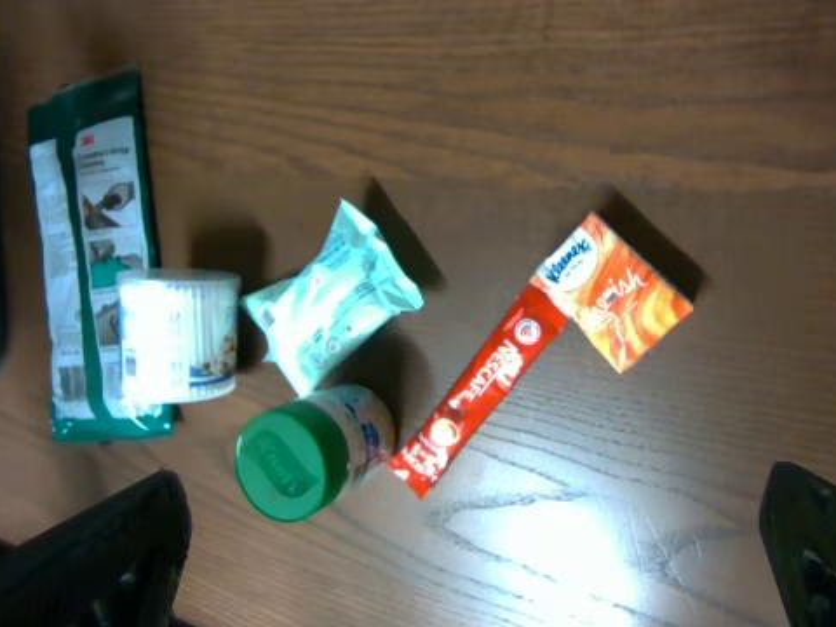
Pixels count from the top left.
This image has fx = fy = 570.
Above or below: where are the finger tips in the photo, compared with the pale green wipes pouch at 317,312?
below

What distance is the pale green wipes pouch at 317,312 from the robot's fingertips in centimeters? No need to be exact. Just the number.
29

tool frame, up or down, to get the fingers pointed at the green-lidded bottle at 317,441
down

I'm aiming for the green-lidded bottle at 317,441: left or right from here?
left

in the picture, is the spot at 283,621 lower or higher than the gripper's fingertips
lower

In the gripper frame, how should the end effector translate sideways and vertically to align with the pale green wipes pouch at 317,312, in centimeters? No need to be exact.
left 10, down 8

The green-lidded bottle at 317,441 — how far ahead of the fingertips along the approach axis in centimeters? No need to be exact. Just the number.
18

